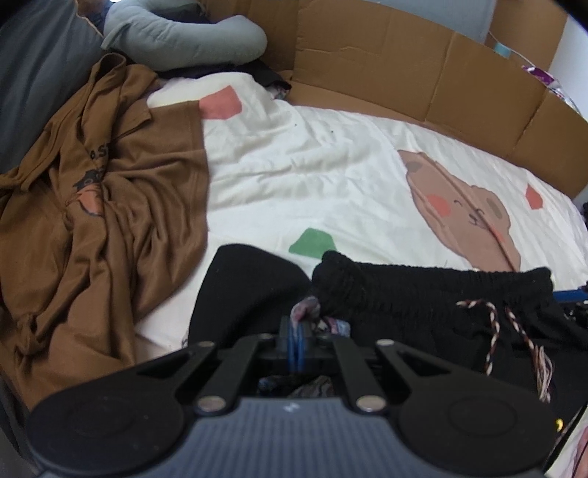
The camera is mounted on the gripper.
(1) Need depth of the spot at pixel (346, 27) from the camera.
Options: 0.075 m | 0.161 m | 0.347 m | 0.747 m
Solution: 0.347 m
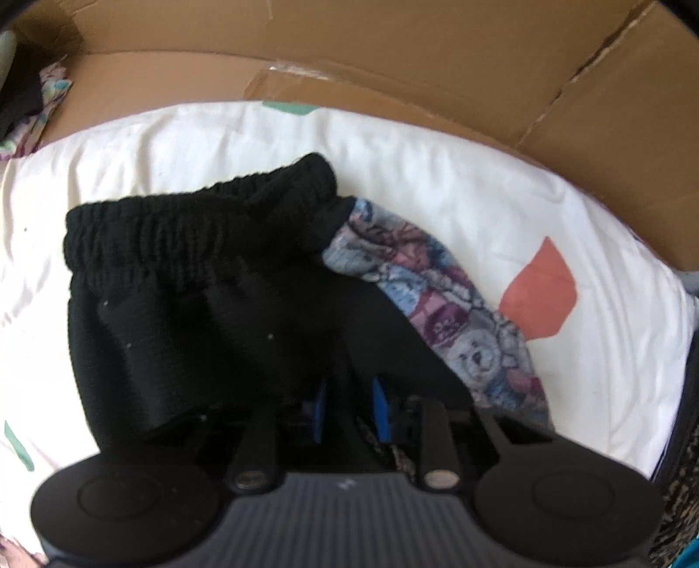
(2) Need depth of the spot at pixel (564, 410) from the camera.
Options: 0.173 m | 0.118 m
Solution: 0.173 m
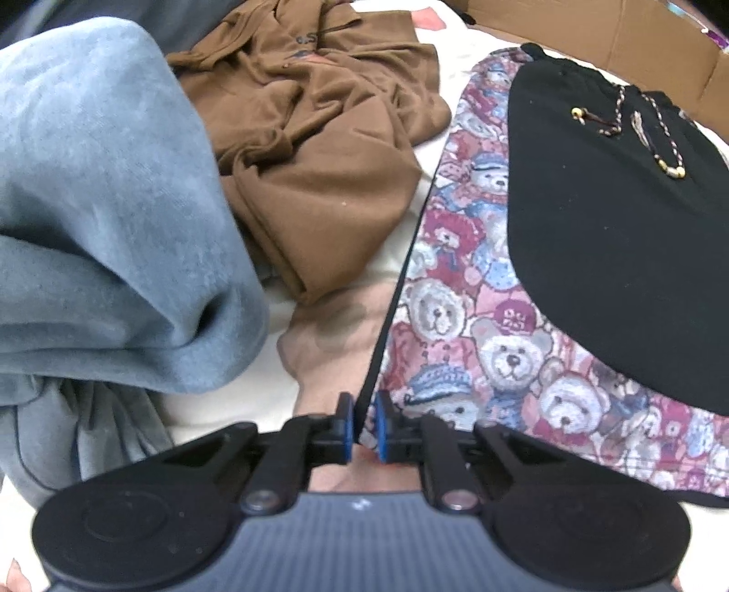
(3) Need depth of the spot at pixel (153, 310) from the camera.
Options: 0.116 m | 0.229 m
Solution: 0.116 m
